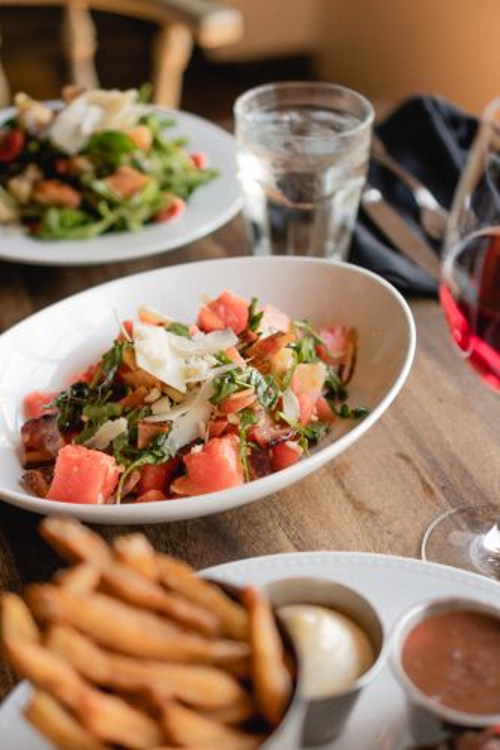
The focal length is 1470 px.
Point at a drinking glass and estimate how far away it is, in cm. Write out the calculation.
Position in the image: (302, 165)
Edge pixels: (301, 254), (304, 83)
Size in pixels = √((304 − 301)² + (254 − 83)²) = 171 px
Real size ≈ 10.6 cm
Depth = focal length × real size ÷ size in pixels = 1470 × 10.6 ÷ 171 = 91.1 cm
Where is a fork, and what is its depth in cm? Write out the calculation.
Position in the image: (418, 191)
Edge pixels: (373, 135), (443, 237)
Size in pixels = √((443 − 373)² + (237 − 135)²) = 124 px
Real size ≈ 8.1 cm
Depth = focal length × real size ÷ size in pixels = 1470 × 8.1 ÷ 124 = 96.0 cm
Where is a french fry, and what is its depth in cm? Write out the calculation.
Position in the image: (131, 629)
Edge pixels: (26, 596), (243, 662)
Size in pixels = √((243 − 26)² + (662 − 596)²) = 227 px
Real size ≈ 8.7 cm
Depth = focal length × real size ÷ size in pixels = 1470 × 8.7 ÷ 227 = 56.3 cm
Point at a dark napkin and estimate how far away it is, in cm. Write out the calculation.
Position in the image: (434, 167)
Edge pixels: (386, 278), (439, 98)
Size in pixels = √((439 − 386)² + (278 − 98)²) = 188 px
Real size ≈ 13.1 cm
Depth = focal length × real size ÷ size in pixels = 1470 × 13.1 ÷ 188 = 102.4 cm
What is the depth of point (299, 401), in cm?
75.2
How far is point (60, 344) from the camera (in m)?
0.808
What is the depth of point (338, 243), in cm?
92.1
